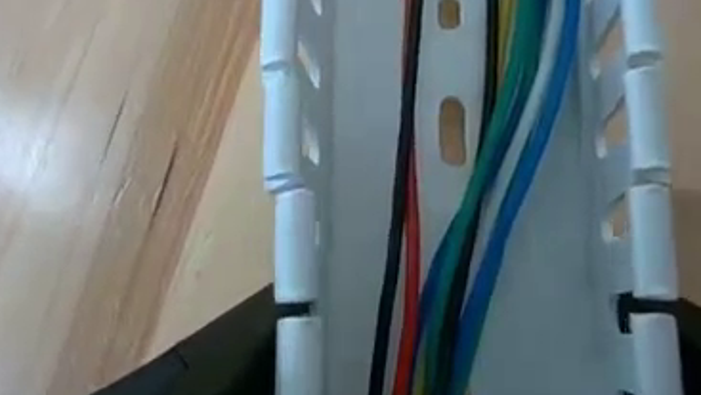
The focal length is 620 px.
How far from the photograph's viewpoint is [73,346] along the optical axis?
6.46 inches

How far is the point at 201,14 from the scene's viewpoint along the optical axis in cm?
16.6

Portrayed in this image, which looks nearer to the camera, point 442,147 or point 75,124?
point 442,147

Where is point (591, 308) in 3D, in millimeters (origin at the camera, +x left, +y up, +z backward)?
(-42, -19, -103)

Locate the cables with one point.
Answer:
(484, 166)

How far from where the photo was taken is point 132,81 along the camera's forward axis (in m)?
0.17

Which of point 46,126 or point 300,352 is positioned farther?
point 46,126

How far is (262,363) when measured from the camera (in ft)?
0.25

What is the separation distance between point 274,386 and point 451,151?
0.179 feet

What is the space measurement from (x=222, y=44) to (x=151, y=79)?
22 mm

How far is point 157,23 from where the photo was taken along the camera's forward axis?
170mm

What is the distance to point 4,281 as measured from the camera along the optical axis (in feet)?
0.56

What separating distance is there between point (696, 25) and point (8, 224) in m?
0.18

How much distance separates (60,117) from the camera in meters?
0.17

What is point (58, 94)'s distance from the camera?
0.18 metres

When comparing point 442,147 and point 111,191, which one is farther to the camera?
point 111,191

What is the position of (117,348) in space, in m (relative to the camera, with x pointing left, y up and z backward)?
(0.058, -0.038, -0.161)

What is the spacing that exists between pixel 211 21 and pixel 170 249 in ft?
0.20
